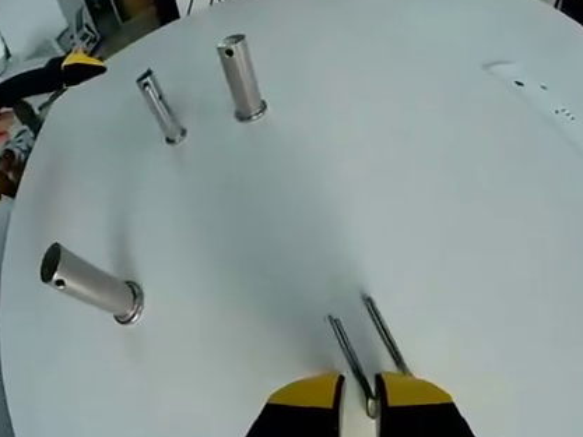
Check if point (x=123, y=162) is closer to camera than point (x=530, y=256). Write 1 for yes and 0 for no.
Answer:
0
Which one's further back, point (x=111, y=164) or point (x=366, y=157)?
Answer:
point (x=111, y=164)
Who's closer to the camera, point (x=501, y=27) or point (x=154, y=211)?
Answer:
point (x=154, y=211)
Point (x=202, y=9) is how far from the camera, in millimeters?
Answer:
441 mm
